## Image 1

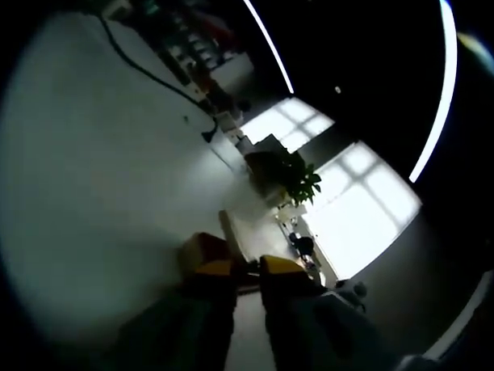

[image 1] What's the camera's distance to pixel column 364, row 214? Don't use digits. Two hundred two centimetres
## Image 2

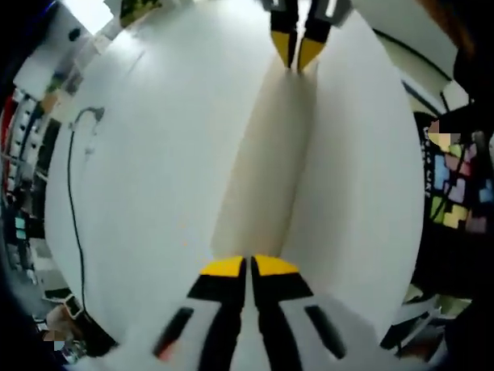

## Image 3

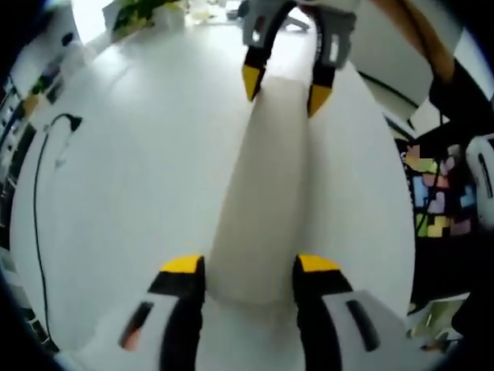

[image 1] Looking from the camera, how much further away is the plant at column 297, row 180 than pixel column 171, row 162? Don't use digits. Seventy-five centimetres
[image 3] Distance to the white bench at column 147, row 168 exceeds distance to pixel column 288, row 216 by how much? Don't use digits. Five centimetres
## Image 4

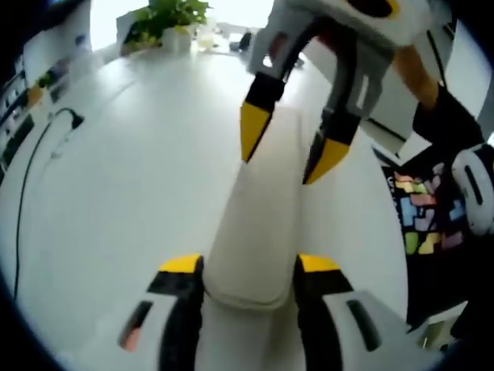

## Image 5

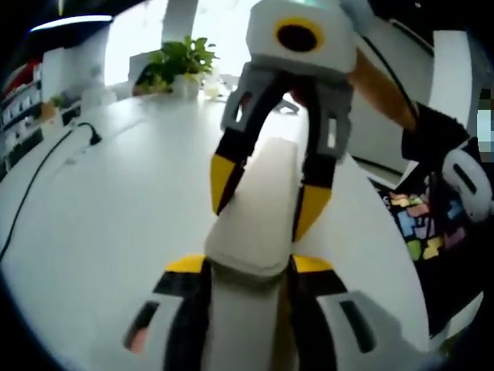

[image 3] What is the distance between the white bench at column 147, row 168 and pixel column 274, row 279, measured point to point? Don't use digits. Sixteen centimetres
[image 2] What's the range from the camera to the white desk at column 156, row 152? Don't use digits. Nineteen centimetres
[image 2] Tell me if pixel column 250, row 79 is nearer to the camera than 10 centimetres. No
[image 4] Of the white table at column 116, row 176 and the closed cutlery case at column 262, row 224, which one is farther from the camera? The white table
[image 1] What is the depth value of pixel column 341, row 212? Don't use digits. Two hundred twenty-two centimetres
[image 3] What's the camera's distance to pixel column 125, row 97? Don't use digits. Twenty-two centimetres
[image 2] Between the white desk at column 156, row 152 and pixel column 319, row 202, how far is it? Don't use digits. Twenty centimetres
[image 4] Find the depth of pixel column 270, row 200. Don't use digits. Twelve centimetres
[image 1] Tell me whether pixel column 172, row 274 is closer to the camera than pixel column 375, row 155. Yes
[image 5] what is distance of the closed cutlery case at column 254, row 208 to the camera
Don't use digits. Thirteen centimetres
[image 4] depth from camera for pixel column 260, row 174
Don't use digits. Fifteen centimetres
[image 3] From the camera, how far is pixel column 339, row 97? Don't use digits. Twenty-two centimetres
